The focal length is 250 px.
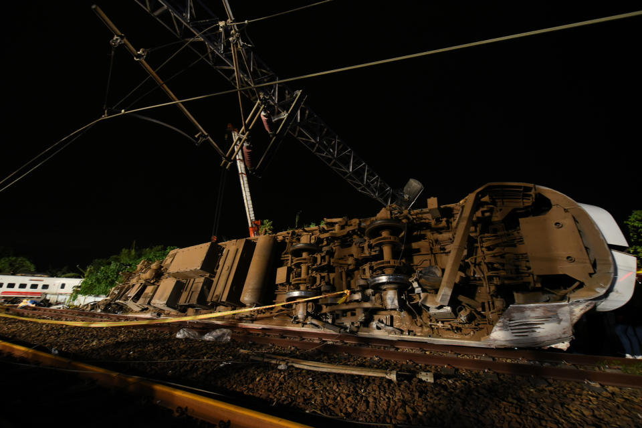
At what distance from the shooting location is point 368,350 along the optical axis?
4285 millimetres

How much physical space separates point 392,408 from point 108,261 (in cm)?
3600

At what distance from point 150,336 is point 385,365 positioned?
17.5 ft

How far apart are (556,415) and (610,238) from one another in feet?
10.1

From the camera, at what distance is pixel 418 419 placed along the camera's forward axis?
216 centimetres

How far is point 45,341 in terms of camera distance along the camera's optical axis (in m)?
5.36

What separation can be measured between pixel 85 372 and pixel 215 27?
10.7 meters

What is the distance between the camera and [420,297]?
5.23 metres

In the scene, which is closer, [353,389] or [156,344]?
[353,389]

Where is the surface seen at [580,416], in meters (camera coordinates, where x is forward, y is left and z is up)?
(2.18, -2.25, -1.76)

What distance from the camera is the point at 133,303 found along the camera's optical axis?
36.6 feet

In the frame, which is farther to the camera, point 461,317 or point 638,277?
point 638,277

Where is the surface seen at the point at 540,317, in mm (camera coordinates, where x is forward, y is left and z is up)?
(3770, -3282, -1548)

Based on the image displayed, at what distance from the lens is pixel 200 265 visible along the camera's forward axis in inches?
350

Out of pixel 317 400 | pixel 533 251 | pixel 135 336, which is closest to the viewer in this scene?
pixel 317 400

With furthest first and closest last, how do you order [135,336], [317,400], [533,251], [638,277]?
[638,277] → [135,336] → [533,251] → [317,400]

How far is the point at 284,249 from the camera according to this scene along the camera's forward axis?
8641 mm

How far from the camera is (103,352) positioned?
171 inches

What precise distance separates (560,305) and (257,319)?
267 inches

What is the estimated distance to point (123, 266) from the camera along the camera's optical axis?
22734 millimetres

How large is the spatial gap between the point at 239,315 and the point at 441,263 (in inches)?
240

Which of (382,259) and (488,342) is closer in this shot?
(488,342)

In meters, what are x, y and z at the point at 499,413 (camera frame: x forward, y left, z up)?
(2.21, -1.57, -1.75)
